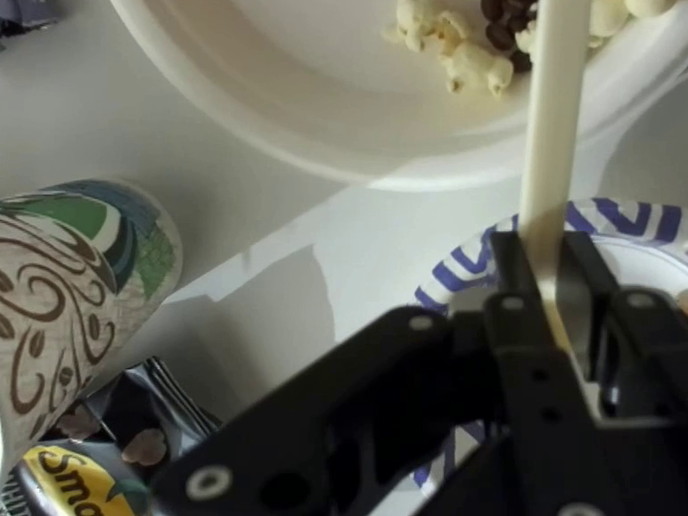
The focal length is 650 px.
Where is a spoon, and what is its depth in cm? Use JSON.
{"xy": [560, 70], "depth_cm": 15.0}
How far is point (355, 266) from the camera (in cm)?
26.8
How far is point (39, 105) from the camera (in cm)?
26.9
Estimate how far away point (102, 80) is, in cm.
26.2
